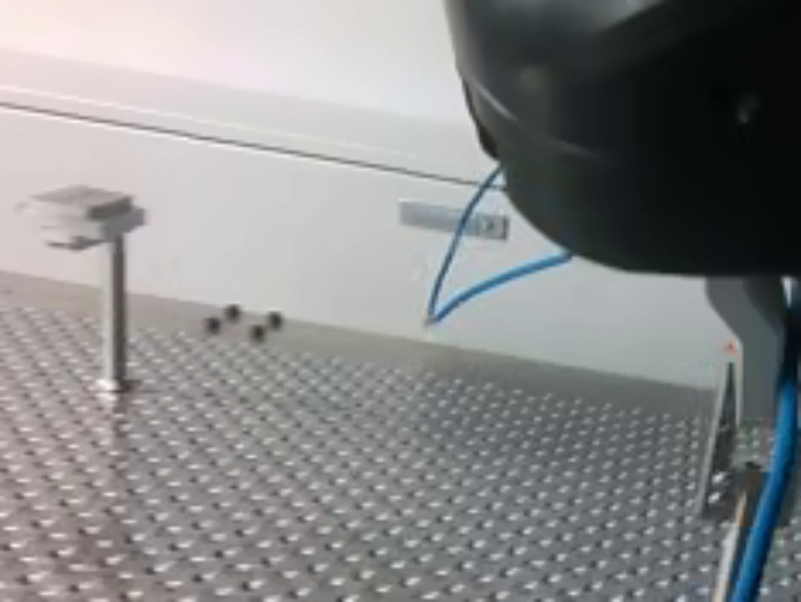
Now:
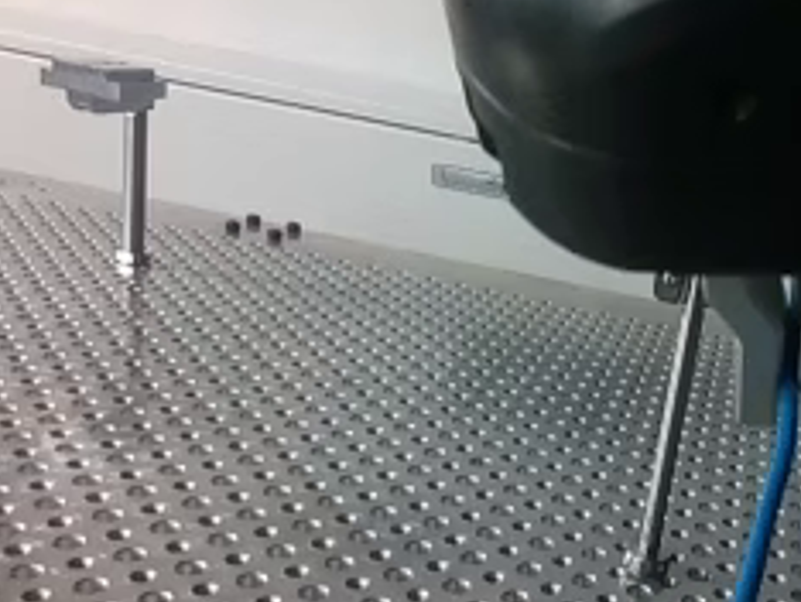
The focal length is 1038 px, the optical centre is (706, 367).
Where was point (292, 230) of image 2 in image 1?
[274, 322]
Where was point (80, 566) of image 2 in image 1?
out of view
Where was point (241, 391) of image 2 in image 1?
[246, 565]
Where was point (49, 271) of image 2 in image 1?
[30, 411]
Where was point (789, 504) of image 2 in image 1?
out of view
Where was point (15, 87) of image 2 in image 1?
out of view
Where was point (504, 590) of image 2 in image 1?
out of view
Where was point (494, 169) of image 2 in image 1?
[471, 207]
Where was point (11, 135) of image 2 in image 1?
out of view
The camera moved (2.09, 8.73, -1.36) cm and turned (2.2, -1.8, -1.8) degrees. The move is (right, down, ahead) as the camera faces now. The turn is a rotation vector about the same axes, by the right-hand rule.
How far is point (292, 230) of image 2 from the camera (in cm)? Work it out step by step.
Same point in image 1: (274, 322)
Lens distortion: small
Corrected for the turn = (274, 322) rotated by (-2.2, 1.8, 1.8) degrees = (313, 349)
Disparity in y = 349 - 230 = 119 px
Pixels from centre = 349 - 367 = -18 px
Depth = (focal length * move down - pixels from centre * move ahead) / disparity = (1038 * 8.73 - (-18) * (-1.36)) / 119 = (9061.74 - 24.48) / 119 = 9037.26 / 119 = 75.9 cm
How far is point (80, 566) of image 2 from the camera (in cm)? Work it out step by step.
Same point in image 1: out of view, so can't triangulate
Depth ≈ 33.0 cm
